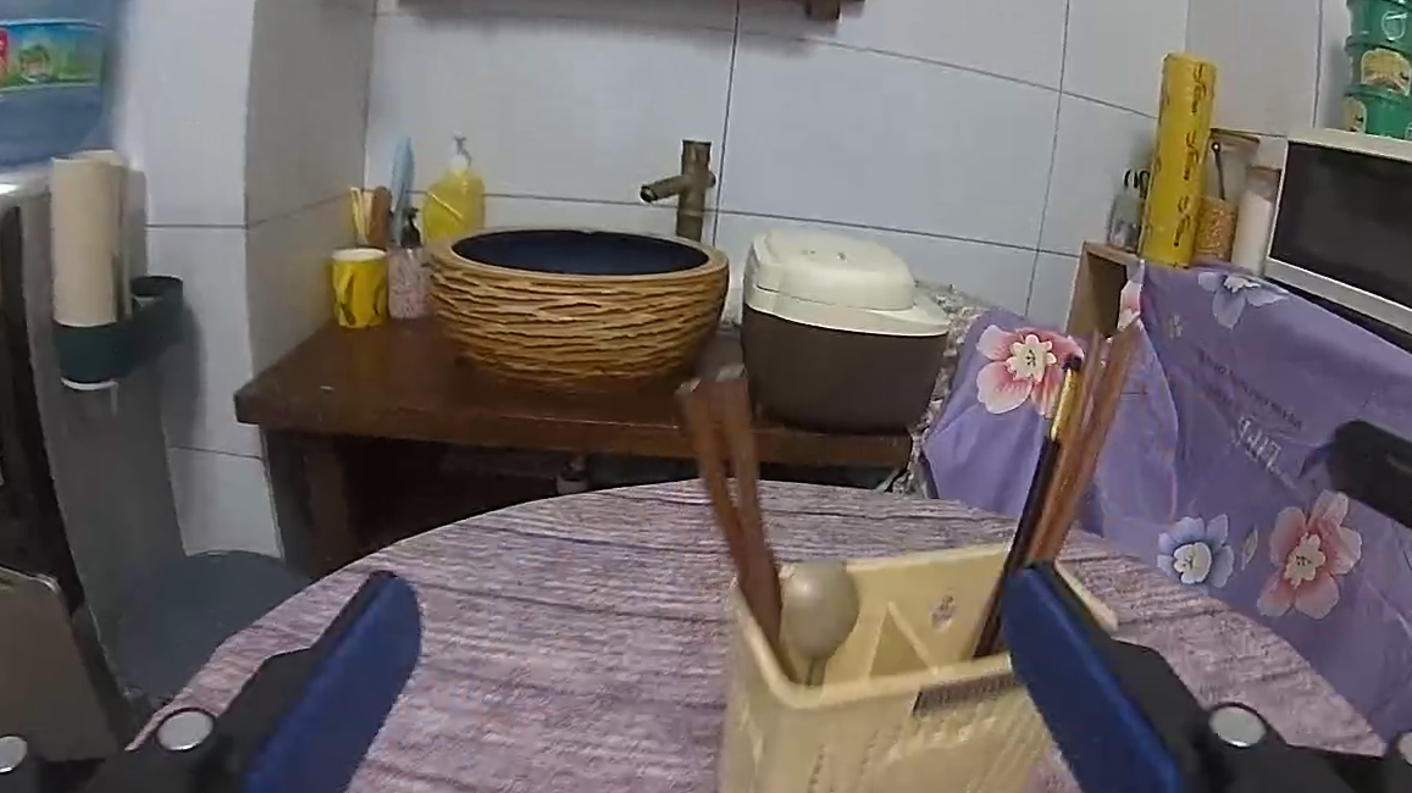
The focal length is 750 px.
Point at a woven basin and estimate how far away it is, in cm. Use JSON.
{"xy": [583, 312], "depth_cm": 79.6}
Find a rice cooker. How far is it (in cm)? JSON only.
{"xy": [840, 325], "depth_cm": 76.1}
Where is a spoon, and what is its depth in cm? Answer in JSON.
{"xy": [821, 608], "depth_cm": 27.6}
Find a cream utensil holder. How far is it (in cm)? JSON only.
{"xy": [870, 746], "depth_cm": 23.0}
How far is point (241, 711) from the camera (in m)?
0.07
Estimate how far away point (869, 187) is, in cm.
122.8
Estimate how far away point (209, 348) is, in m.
0.79
